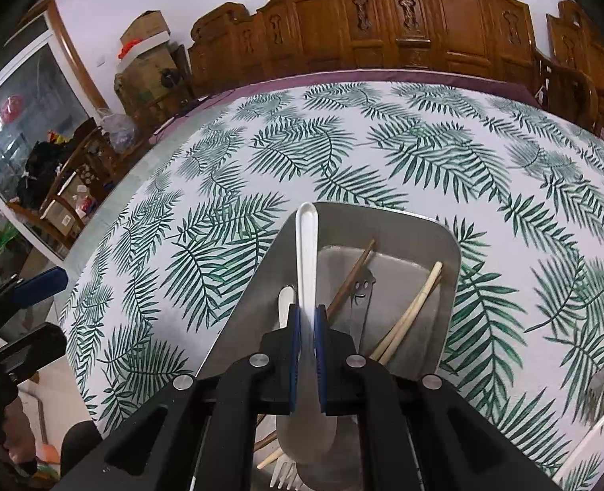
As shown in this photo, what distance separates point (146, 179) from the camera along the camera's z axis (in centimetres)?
51.0

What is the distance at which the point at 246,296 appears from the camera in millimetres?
154

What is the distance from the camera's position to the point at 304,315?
123 mm

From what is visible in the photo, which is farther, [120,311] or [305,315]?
[120,311]

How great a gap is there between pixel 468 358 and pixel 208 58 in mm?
1936

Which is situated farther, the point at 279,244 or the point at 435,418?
the point at 279,244

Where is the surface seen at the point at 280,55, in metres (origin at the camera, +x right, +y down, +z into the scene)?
(-0.126, -1.056, 1.059)

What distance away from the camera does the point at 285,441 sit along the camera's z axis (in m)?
0.093

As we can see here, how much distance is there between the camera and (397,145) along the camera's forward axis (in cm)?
28.6

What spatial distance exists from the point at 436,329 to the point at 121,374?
0.323m

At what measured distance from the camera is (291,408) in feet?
0.209

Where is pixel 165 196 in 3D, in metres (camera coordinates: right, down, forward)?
(-0.252, -0.092, 0.397)

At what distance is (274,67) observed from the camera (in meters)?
1.128

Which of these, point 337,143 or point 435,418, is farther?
point 337,143

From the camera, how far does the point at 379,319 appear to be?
0.166 metres

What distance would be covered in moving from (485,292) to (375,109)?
1.132 ft

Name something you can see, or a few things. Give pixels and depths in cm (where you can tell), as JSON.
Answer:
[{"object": "little smiley cut-out", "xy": [362, 289], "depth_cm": 18.5}, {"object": "metal tray", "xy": [443, 247], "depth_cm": 14.3}, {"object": "white plastic fork", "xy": [286, 480]}, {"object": "dark brown chopstick", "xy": [354, 271], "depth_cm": 18.9}, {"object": "leaf-print worktop", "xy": [348, 151], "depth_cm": 30.5}, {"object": "white spoon", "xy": [306, 239], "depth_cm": 15.2}]

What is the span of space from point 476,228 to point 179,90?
194.1 centimetres
